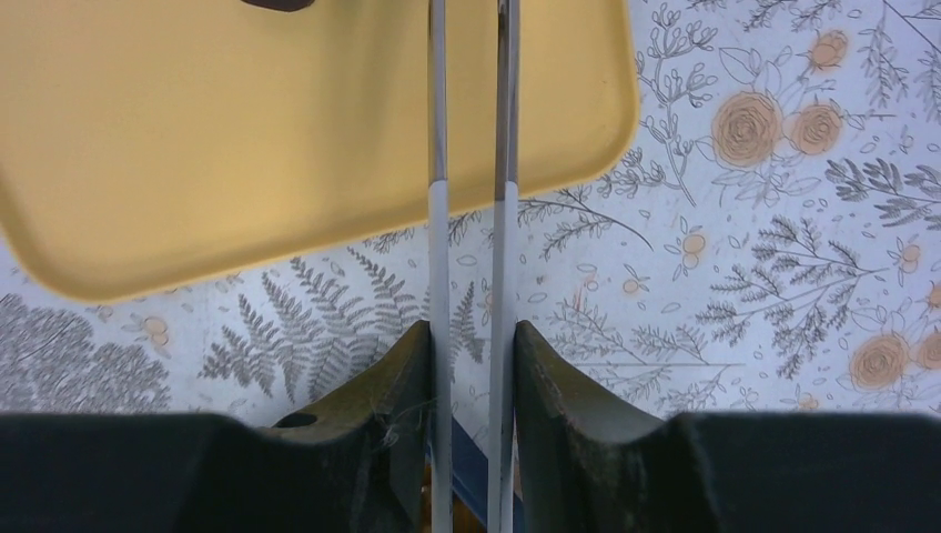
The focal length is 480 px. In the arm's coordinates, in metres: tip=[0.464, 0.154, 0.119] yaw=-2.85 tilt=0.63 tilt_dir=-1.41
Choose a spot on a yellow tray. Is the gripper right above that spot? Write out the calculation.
Yellow tray: at (213, 121)
Spot straight below the gripper: (454, 254)
Error right in the image ≈ -0.114 m
Error up in the image ≈ 0.069 m
Image right, in the arm's axes = (cos(yaw), sin(yaw)) = (cos(-2.85), sin(-2.85)) = (-0.958, -0.287)
Image up, in the arm's axes = (-sin(yaw), cos(yaw)) = (0.287, -0.958)
Move = error right × image right + error up × image up = -0.114 × (-0.958, -0.287) + 0.069 × (0.287, -0.958) = (0.129, -0.033) m
New position = tip + move = (0.464, 0.154) + (0.129, -0.033) = (0.593, 0.121) m
Distance to move = √(0.129² + (-0.033)²) = 0.133 m
Lined up (within 0.02 m)? 0.133 ≥ 0.02, so no
